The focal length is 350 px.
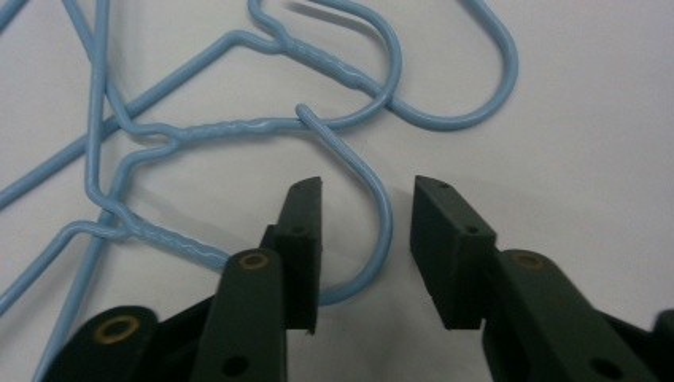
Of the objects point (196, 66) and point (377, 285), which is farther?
point (196, 66)

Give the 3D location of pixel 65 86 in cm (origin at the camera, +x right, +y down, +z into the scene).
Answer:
(-10.9, -4.2, 13.9)

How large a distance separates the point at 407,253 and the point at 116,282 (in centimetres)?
9.9

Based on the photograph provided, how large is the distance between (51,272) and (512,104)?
17.2 cm

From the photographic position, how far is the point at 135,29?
0.463ft

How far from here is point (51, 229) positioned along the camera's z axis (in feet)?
0.41

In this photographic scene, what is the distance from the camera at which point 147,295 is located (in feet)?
0.38

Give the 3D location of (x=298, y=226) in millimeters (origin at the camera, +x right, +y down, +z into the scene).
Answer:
(-8, 8, 73)

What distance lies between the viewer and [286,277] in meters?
0.07

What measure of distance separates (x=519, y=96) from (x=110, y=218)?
150mm

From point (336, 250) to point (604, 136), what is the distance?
0.10 meters

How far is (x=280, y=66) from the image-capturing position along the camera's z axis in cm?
13.0

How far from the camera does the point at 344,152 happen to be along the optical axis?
0.383ft

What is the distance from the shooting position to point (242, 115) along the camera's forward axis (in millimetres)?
128

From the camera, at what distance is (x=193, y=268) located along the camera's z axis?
11.7 cm

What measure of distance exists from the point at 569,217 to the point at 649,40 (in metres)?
0.07

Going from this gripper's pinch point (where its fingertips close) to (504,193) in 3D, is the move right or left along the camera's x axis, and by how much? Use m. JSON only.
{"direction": "right", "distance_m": 0.046}

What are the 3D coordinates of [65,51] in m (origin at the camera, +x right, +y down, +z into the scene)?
(-0.112, -0.058, 0.142)

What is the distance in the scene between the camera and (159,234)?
118mm

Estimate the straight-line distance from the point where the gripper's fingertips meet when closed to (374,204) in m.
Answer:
0.005

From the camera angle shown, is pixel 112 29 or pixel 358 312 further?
pixel 112 29

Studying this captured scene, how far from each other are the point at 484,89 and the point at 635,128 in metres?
0.05

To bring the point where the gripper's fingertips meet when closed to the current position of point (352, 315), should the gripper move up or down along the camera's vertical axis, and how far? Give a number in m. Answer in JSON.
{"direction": "down", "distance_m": 0.033}

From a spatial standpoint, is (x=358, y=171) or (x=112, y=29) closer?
(x=358, y=171)

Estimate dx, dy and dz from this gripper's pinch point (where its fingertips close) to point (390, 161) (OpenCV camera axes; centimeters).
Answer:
(0.9, -1.6, 0.6)
